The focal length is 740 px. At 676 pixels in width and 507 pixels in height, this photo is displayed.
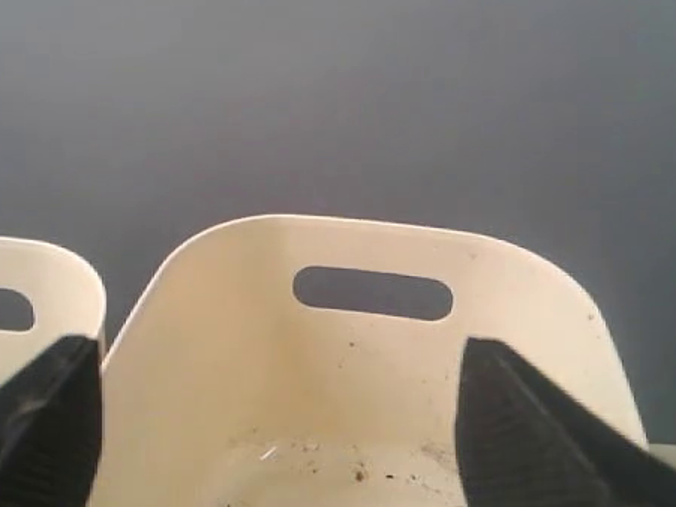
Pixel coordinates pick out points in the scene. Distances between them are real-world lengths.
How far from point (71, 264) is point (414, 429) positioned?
0.195 meters

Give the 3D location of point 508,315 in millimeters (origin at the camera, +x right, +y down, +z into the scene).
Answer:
(74, 27, 332)

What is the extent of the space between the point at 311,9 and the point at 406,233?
311 millimetres

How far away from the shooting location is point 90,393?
11.0cm

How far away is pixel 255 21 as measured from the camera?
0.585 m

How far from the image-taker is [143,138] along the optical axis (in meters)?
0.647

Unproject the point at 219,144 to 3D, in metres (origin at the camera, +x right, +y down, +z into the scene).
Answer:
(-0.106, -0.097, 0.649)

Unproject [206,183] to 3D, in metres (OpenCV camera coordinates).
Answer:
(-0.122, -0.064, 0.672)

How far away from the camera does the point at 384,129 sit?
0.639 meters

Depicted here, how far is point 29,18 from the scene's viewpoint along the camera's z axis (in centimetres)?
58.7

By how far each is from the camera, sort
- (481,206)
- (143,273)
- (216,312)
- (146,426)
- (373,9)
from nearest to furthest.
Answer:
1. (146,426)
2. (216,312)
3. (373,9)
4. (481,206)
5. (143,273)

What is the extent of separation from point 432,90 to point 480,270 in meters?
0.319

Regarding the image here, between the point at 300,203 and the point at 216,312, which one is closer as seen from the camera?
the point at 216,312

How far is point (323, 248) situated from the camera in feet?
1.128

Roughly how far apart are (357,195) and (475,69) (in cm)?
15.4

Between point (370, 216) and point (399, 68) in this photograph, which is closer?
point (399, 68)

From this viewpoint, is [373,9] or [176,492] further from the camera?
[373,9]

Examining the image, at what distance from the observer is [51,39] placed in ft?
1.957

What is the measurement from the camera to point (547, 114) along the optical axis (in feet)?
2.061

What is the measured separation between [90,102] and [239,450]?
0.369 meters

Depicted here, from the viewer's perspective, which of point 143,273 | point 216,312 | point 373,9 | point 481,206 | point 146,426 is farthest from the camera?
point 143,273

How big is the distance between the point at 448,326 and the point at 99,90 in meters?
0.410

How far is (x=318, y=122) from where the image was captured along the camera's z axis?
0.635 metres
